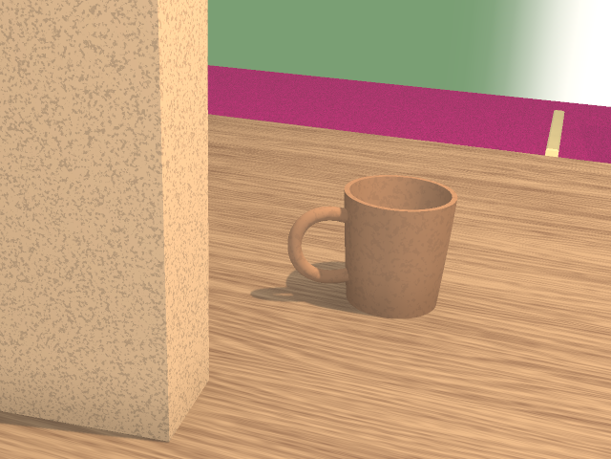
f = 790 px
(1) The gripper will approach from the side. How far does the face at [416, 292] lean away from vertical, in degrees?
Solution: about 5°
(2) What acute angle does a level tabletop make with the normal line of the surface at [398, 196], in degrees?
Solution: about 4°
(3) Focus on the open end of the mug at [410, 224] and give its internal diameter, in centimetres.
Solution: about 7 centimetres
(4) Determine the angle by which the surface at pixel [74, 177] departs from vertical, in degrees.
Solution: about 0°
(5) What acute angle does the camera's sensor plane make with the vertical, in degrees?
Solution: about 21°
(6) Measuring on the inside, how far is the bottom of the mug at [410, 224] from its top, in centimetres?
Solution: about 8 centimetres
